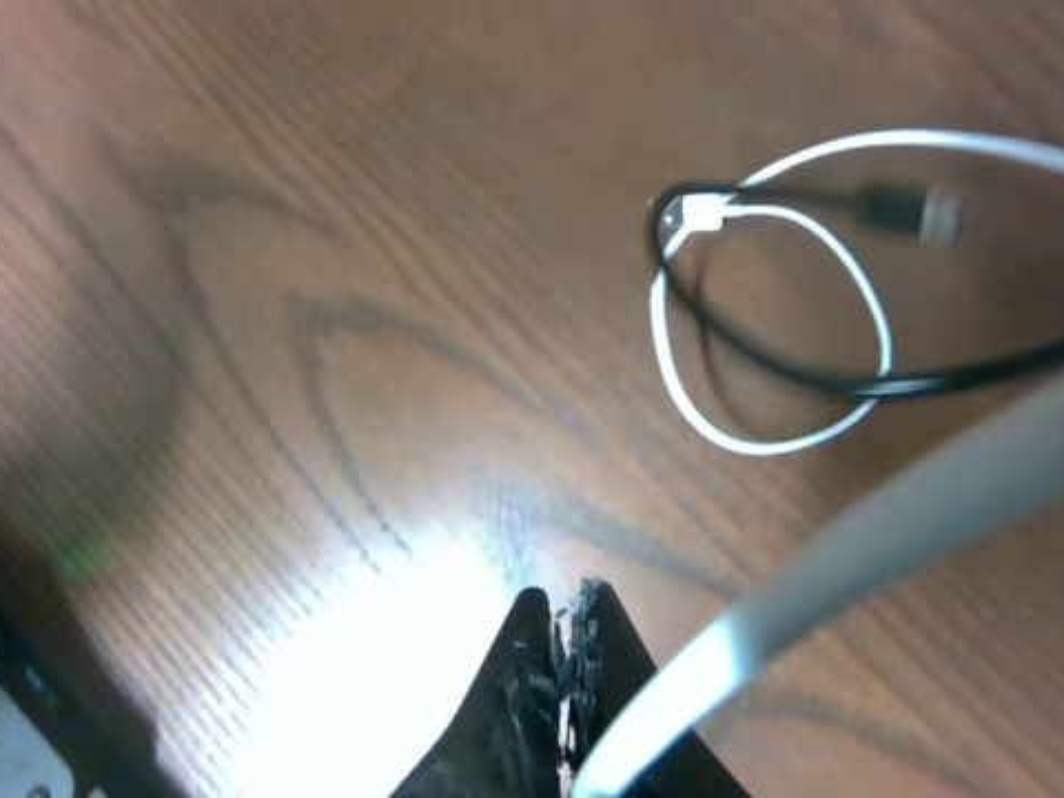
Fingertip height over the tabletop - 16.5 centimetres.
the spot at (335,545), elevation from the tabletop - 0.0 centimetres.
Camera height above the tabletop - 26.2 centimetres.
